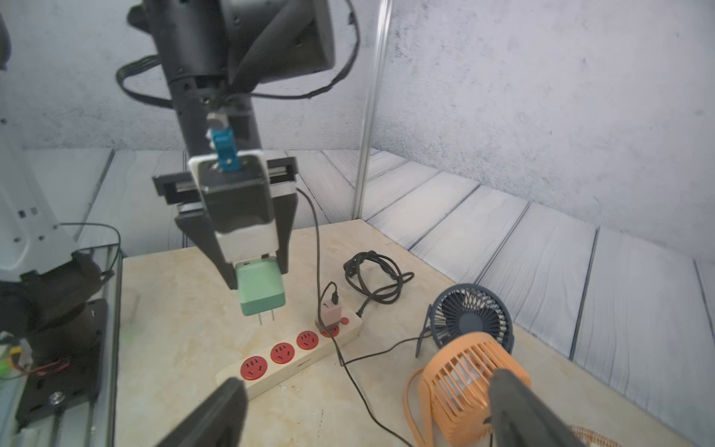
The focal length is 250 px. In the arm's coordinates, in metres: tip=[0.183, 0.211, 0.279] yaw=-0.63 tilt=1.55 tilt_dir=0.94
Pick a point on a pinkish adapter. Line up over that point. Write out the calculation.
Pinkish adapter: at (331, 313)
Spot straight below the gripper: below the picture
Error right in the picture ≈ -0.010 m
Error up in the picture ≈ 0.255 m
Picture right, in the arm's axes = (cos(yaw), sin(yaw)) = (cos(-0.63), sin(-0.63)) = (0.808, -0.589)
Picture up, in the arm's axes = (-sin(yaw), cos(yaw)) = (0.589, 0.808)
Move = error right × picture right + error up × picture up = -0.010 × (0.808, -0.589) + 0.255 × (0.589, 0.808) = (0.142, 0.212) m
Goal = tip + move = (0.183, 0.211) + (0.142, 0.212) = (0.325, 0.423) m
Length of the move = √(0.142² + 0.212²) = 0.255 m
Lined up before moving (within 0.02 m)? 0.255 ≥ 0.02, so no
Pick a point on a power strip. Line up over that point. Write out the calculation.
Power strip: at (294, 363)
Spot straight below the gripper: below the picture
Error right in the picture ≈ -0.056 m
Error up in the picture ≈ 0.189 m
Picture right, in the arm's axes = (cos(yaw), sin(yaw)) = (cos(-0.63), sin(-0.63)) = (0.808, -0.589)
Picture up, in the arm's axes = (-sin(yaw), cos(yaw)) = (0.589, 0.808)
Move = error right × picture right + error up × picture up = -0.056 × (0.808, -0.589) + 0.189 × (0.589, 0.808) = (0.066, 0.186) m
Goal = tip + move = (0.183, 0.211) + (0.066, 0.186) = (0.249, 0.397) m
Length of the move = √(0.066² + 0.186²) = 0.197 m
Lined up before moving (within 0.02 m)? 0.197 ≥ 0.02, so no
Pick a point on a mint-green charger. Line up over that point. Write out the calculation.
Mint-green charger: at (260, 288)
Spot straight below the gripper: below the picture
Error right in the picture ≈ -0.078 m
Error up in the picture ≈ 0.120 m
Picture right, in the arm's axes = (cos(yaw), sin(yaw)) = (cos(-0.63), sin(-0.63)) = (0.808, -0.589)
Picture up, in the arm's axes = (-sin(yaw), cos(yaw)) = (0.589, 0.808)
Move = error right × picture right + error up × picture up = -0.078 × (0.808, -0.589) + 0.120 × (0.589, 0.808) = (0.008, 0.143) m
Goal = tip + move = (0.183, 0.211) + (0.008, 0.143) = (0.191, 0.354) m
Length of the move = √(0.008² + 0.143²) = 0.143 m
Lined up before moving (within 0.02 m)? 0.143 ≥ 0.02, so no
